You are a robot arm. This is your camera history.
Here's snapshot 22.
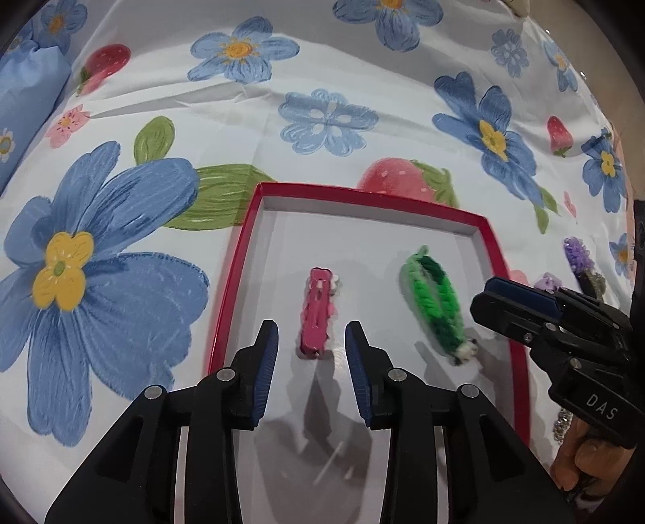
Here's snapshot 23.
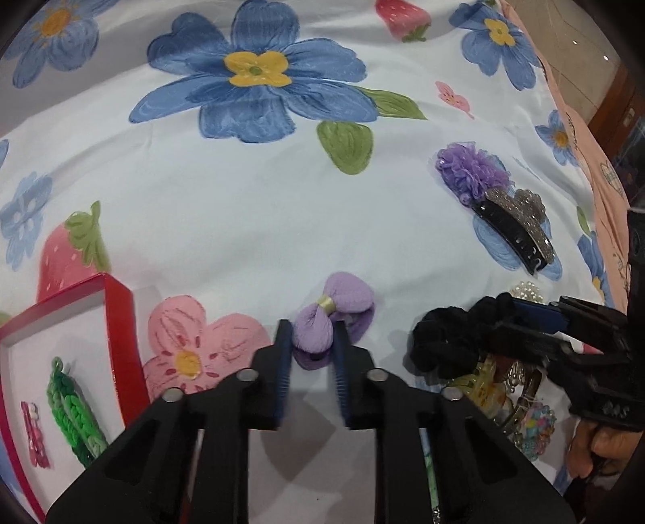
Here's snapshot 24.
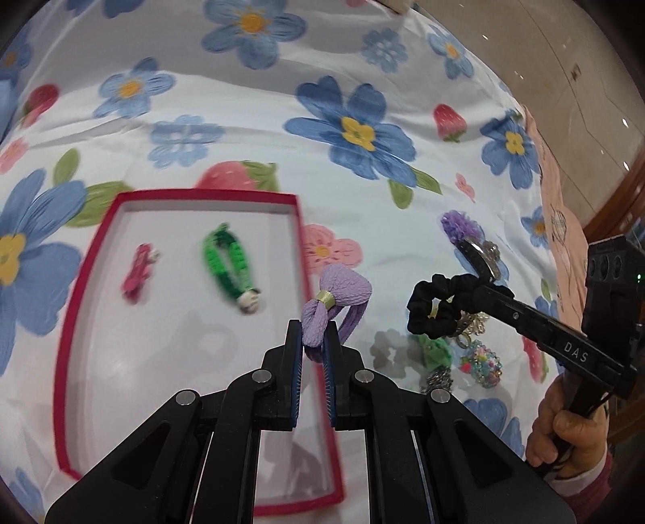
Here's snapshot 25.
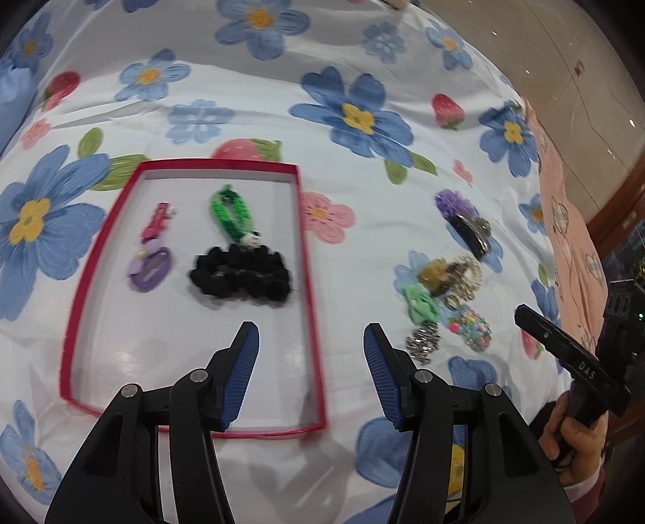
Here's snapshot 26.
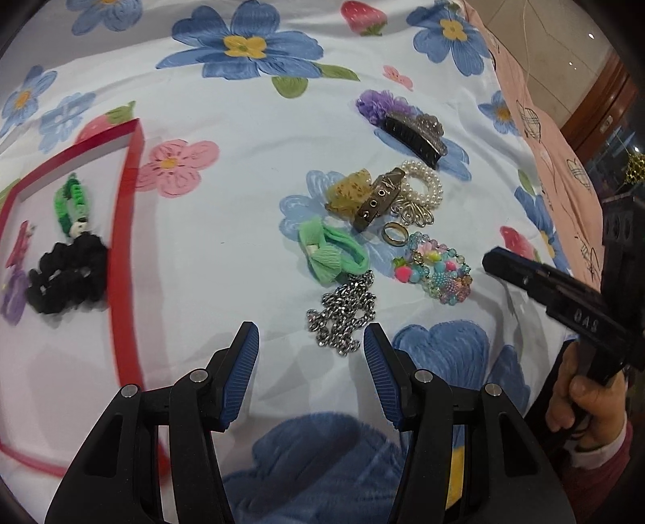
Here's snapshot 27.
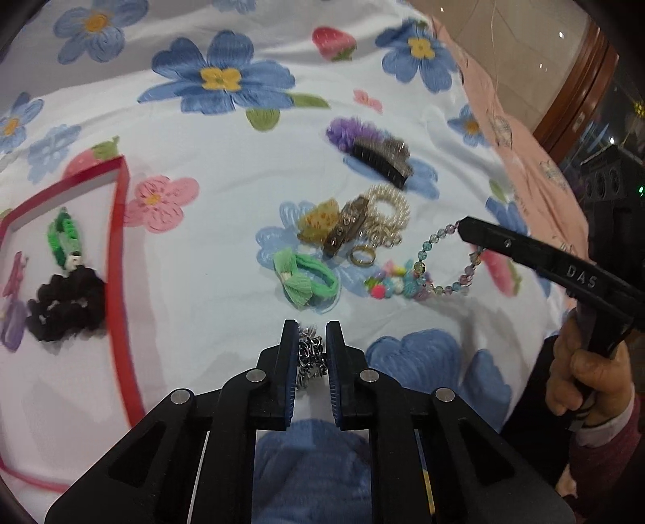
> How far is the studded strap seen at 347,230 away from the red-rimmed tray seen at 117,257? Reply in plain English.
I get 7.1 inches.
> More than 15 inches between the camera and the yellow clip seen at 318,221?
No.
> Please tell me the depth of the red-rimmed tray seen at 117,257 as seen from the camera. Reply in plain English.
Roughly 5.8 inches.
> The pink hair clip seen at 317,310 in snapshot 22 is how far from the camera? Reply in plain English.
I'd estimate 6.0 inches.
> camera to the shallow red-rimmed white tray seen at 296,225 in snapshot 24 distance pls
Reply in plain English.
The camera is 10.0 inches from the shallow red-rimmed white tray seen at 296,225 in snapshot 24.
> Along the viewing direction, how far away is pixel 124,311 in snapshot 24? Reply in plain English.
Its depth is about 6.7 inches.
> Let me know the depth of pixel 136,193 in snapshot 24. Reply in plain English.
About 8.6 inches from the camera.
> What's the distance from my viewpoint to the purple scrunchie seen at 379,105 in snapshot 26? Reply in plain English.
10.5 inches.
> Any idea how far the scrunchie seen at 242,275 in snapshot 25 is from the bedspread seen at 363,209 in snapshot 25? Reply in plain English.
approx 7.5 inches
